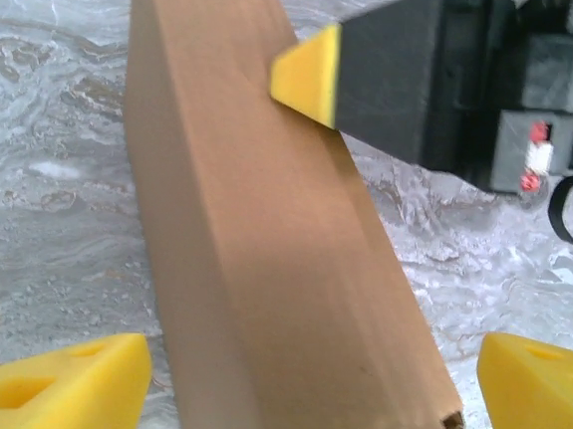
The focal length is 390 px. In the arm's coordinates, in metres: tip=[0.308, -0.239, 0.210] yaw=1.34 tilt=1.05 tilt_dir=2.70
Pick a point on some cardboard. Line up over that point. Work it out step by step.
Cardboard: pixel (299, 341)
Spot straight below the gripper: (273, 378)
Gap right in the image: about 0.008 m
Gap up in the image: about 0.011 m
Image right, in the arm's axes = (cos(yaw), sin(yaw)) = (cos(1.34), sin(1.34)) = (0.229, 0.973)
Image up, in the arm's axes = (-sin(yaw), cos(yaw)) = (-0.973, 0.229)
Move = gap right * image right + gap up * image up = 0.008 * (0.229, 0.973) + 0.011 * (-0.973, 0.229) = (-0.009, 0.010) m
Goal = tip + move = (0.308, -0.239) + (-0.009, 0.010) = (0.299, -0.229) m
Distance to move = sqrt((-0.009)^2 + 0.010^2) = 0.013 m
Already lined up (within 0.02 m)? 0.013 < 0.02, so yes
